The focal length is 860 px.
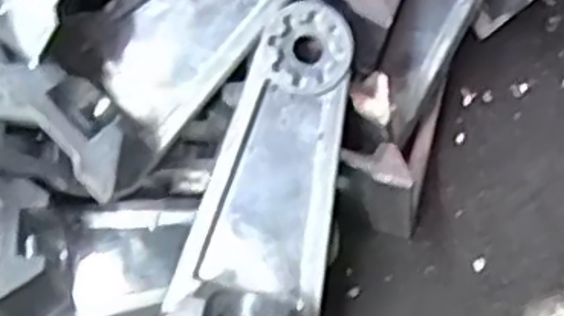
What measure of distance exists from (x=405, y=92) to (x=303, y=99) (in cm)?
5.0

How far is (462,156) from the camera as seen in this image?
27.8cm

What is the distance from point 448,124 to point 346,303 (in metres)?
0.073

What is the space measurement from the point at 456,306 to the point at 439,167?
48 mm

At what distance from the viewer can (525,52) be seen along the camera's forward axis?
30.0 cm

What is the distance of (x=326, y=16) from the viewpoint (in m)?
0.230

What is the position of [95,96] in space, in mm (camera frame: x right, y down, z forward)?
(-50, -16, 233)

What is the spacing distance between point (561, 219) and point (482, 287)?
35 mm

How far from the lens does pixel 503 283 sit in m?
0.250

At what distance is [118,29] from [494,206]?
0.408 feet

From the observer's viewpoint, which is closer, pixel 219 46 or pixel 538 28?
pixel 219 46

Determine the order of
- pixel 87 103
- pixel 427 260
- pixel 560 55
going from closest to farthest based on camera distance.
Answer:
pixel 87 103, pixel 427 260, pixel 560 55

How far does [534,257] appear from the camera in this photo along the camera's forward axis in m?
0.254

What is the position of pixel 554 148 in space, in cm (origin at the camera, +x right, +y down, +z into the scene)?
(8.8, -0.3, 27.7)

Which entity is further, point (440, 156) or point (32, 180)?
point (440, 156)

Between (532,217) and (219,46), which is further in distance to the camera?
(532,217)

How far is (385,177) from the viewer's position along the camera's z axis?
0.236m

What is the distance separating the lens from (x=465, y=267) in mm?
255

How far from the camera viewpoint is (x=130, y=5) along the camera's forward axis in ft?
0.776

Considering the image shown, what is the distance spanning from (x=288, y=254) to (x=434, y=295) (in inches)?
1.86

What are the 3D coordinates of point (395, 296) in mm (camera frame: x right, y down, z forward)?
(33, 41, 251)

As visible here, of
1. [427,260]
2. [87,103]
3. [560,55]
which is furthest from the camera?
[560,55]

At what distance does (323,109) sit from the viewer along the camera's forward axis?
23.3 centimetres
